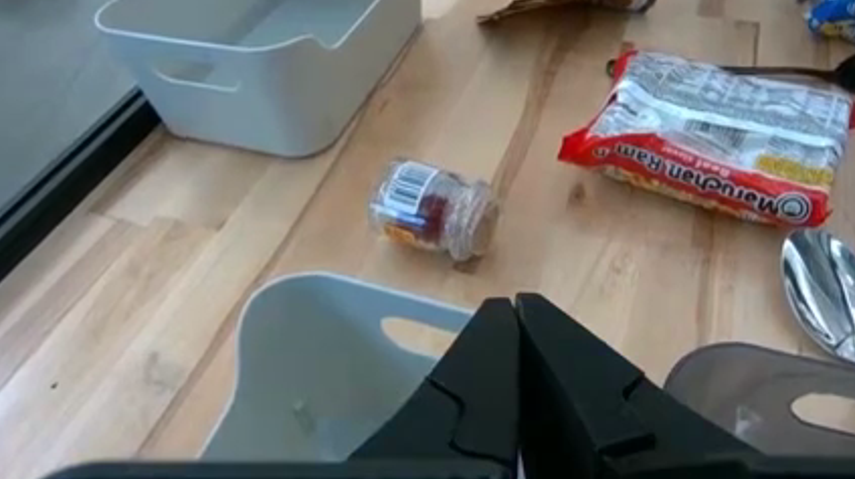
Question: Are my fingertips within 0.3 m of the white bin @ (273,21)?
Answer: no

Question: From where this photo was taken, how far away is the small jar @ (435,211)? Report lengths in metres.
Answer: 0.311 m

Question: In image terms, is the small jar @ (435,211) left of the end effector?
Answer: yes

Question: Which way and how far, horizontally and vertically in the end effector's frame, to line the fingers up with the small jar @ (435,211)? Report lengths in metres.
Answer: 0.018 m left, 0.052 m down

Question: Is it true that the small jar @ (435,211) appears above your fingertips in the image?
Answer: yes

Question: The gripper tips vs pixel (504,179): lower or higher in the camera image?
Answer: lower

